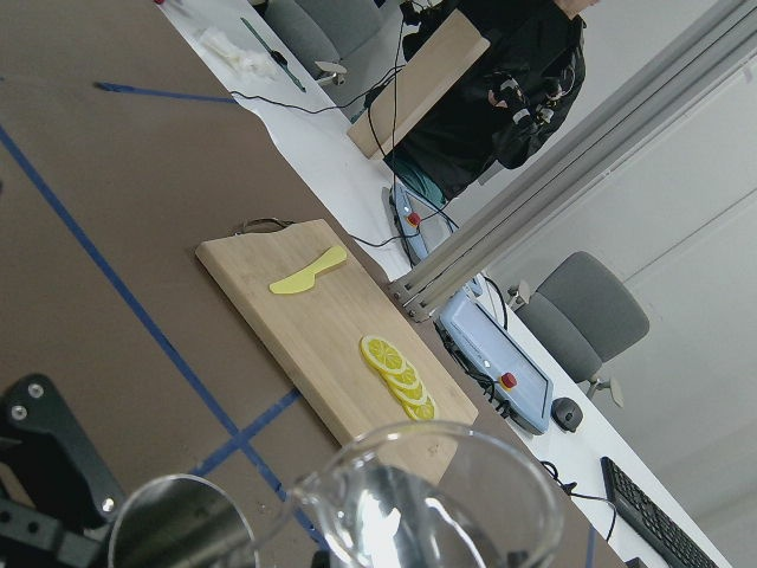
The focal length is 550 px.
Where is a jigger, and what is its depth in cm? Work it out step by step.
Pixel: (178, 523)
Endpoints: (112, 520), (246, 520)
Apparent span = 246 - 112 = 134 px
True span: about 4.9 cm
Depth = focal length * true span / apparent span = 550 * 4.9 / 134 = 20.1 cm
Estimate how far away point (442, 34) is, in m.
1.272
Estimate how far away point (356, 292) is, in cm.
67.6
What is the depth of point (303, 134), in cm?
120.8
